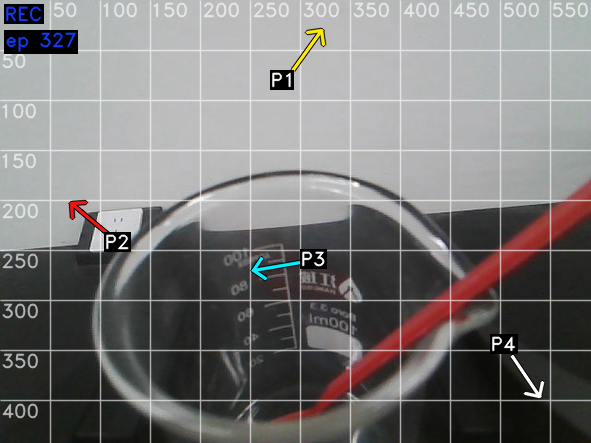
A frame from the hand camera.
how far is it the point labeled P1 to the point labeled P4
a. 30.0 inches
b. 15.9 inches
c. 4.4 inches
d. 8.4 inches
a. 30.0 inches

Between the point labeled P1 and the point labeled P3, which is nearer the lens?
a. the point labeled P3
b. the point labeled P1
a. the point labeled P3

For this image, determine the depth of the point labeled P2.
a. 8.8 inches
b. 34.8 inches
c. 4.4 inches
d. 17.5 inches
b. 34.8 inches

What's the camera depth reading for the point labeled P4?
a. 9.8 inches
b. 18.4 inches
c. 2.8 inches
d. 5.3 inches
c. 2.8 inches

